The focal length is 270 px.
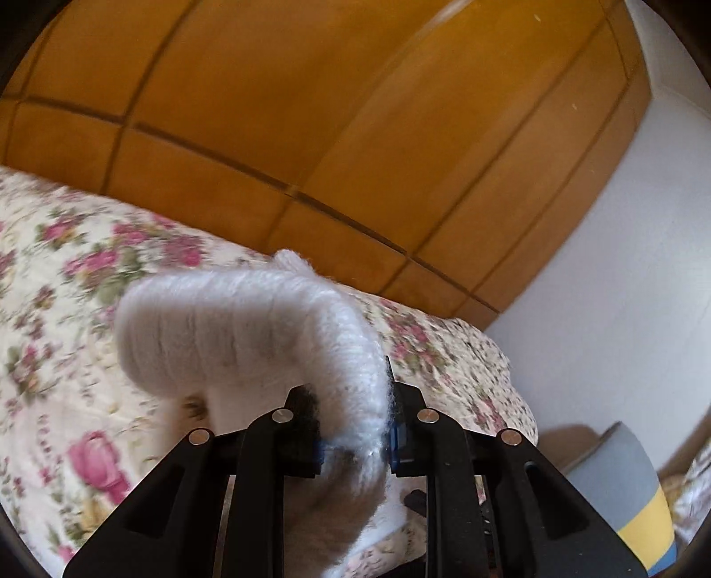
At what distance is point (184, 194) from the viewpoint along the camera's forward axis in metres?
0.445

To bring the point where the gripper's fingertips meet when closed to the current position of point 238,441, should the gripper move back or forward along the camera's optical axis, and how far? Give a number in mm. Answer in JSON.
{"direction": "back", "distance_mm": 57}

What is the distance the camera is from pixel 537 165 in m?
0.665

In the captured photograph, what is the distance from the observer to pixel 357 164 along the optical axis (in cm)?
53.4

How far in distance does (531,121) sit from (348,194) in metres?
0.598

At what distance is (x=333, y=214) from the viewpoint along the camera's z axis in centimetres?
60.2

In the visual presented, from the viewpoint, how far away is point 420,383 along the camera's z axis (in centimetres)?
55.8

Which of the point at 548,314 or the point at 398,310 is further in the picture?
the point at 548,314

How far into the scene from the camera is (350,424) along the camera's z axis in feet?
0.272

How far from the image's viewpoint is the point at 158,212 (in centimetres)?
44.2

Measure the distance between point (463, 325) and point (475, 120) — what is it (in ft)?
2.475

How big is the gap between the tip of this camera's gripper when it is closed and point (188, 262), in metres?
0.368

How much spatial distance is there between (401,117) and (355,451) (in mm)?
597

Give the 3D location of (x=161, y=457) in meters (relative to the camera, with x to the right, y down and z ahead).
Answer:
(-0.178, 0.146, 0.168)

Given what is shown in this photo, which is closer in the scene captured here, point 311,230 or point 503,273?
point 311,230

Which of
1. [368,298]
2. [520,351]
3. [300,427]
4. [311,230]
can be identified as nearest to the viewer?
[300,427]

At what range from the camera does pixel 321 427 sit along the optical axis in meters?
0.087

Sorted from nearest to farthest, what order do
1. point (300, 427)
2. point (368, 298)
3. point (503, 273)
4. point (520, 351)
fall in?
point (300, 427) → point (368, 298) → point (503, 273) → point (520, 351)

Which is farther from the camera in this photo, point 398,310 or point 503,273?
point 503,273

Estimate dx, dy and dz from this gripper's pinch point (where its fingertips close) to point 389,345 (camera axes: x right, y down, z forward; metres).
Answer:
(0.075, 0.071, 0.458)

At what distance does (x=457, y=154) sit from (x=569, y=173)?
1.939 ft

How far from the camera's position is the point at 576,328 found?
0.927 metres

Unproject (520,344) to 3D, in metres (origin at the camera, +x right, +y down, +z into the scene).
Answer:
(0.788, 0.226, 1.124)

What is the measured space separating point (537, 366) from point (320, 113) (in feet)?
4.180

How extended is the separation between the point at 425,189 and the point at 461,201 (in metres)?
0.134

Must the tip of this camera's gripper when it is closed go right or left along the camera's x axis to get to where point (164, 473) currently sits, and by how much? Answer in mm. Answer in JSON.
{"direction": "left", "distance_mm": 54}

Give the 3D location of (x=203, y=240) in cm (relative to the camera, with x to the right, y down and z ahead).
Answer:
(-28.6, -10.7, 44.8)
